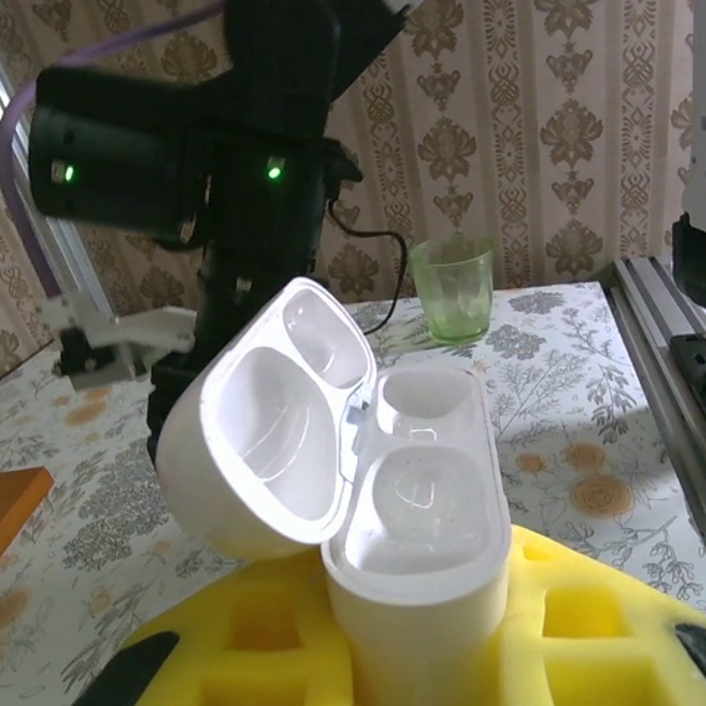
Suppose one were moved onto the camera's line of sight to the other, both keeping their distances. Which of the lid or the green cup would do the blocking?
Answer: The lid.
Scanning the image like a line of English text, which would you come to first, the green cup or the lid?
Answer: The lid.
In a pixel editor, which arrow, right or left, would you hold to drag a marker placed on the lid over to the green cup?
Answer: Right.
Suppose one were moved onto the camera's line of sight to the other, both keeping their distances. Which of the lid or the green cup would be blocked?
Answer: The green cup.
